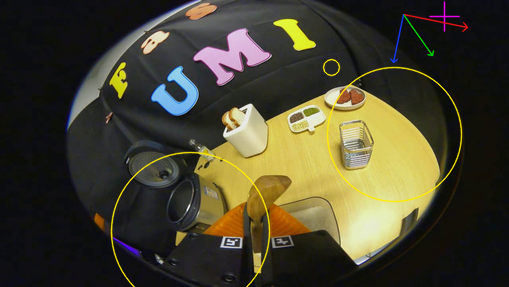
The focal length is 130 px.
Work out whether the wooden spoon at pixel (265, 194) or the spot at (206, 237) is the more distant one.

The wooden spoon at pixel (265, 194)

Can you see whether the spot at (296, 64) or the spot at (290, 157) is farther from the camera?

The spot at (296, 64)

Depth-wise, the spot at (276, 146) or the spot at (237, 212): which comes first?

The spot at (237, 212)

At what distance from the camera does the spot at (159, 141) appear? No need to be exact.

Approx. 32in

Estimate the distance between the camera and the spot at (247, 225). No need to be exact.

Approx. 3in

